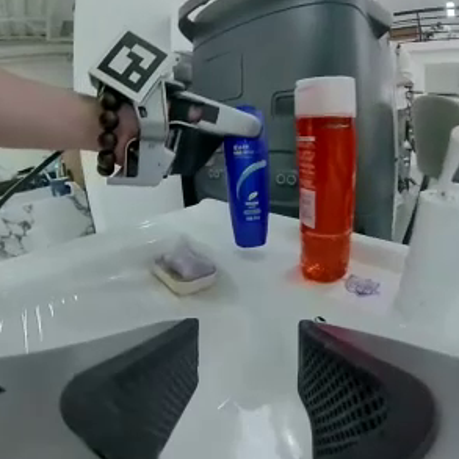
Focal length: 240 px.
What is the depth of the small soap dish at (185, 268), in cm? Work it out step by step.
Real size ≈ 7.3 cm
Edges: (167, 286), (201, 253)
Apparent size = sqrt((201 - 167)^2 + (286 - 253)^2) = 47 px
Depth = focal length * real size / apparent size = 240 * 7.3 / 47 = 37.3 cm
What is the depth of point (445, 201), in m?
0.156
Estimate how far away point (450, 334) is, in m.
0.160
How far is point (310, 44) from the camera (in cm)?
41.1
